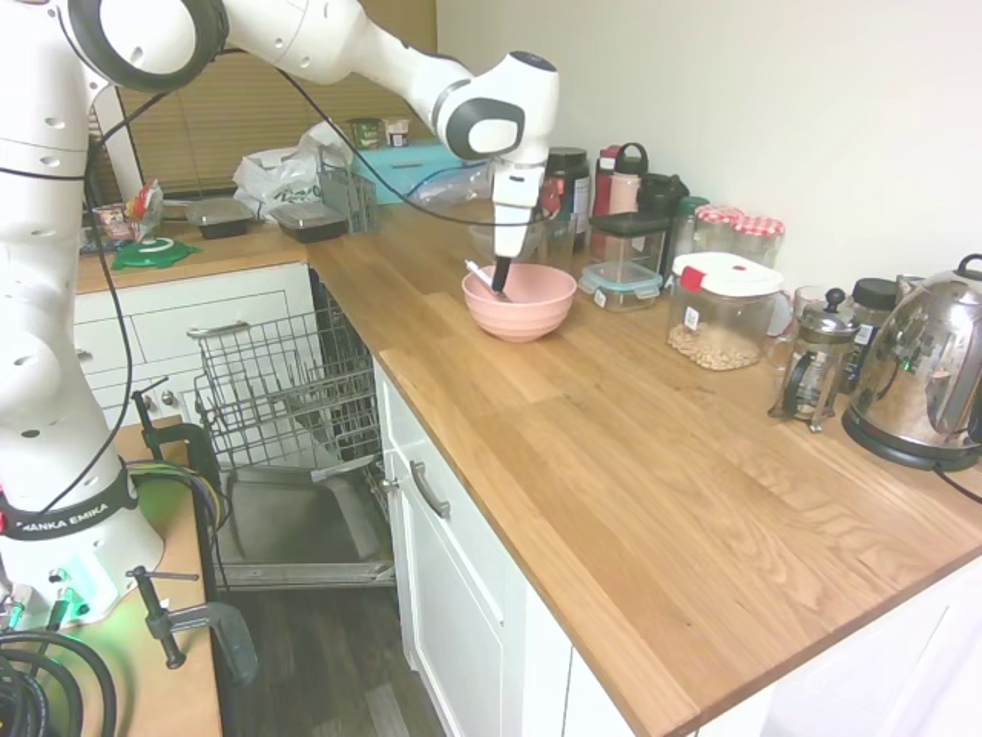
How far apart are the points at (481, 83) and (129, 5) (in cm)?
40.5
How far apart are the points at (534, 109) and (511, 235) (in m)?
0.169
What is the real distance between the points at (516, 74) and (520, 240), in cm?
21.6
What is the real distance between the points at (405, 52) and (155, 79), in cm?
36.2
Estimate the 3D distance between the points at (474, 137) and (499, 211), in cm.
11.2
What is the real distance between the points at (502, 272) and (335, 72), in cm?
39.7
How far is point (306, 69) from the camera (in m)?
0.636
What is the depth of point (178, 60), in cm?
51.1
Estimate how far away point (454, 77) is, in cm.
78.4
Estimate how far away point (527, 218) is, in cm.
84.8
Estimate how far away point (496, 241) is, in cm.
86.8
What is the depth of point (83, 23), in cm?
47.7
